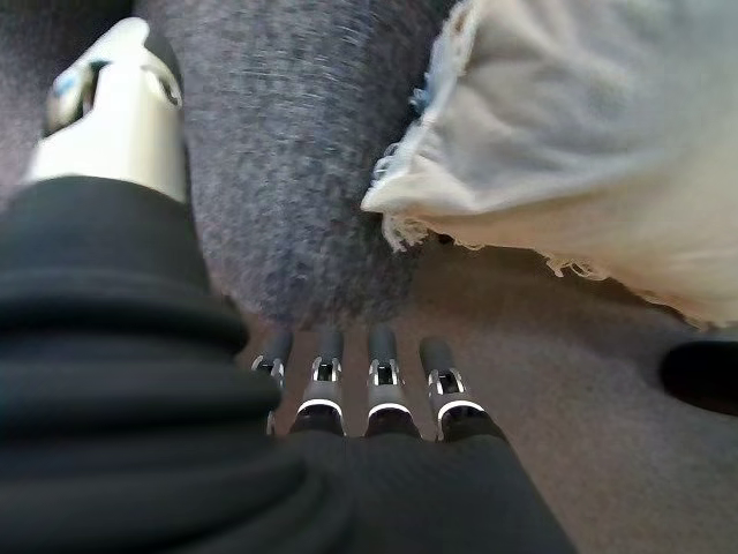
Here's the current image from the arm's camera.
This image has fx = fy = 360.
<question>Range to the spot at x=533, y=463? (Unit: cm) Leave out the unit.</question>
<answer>43.7</answer>
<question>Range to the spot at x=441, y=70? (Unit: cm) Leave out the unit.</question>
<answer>19.1</answer>
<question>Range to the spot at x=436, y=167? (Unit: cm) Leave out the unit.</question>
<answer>20.1</answer>
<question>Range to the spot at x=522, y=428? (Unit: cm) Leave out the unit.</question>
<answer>44.7</answer>
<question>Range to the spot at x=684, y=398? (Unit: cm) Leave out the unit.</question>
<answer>35.8</answer>
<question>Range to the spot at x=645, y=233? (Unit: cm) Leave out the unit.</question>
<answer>23.6</answer>
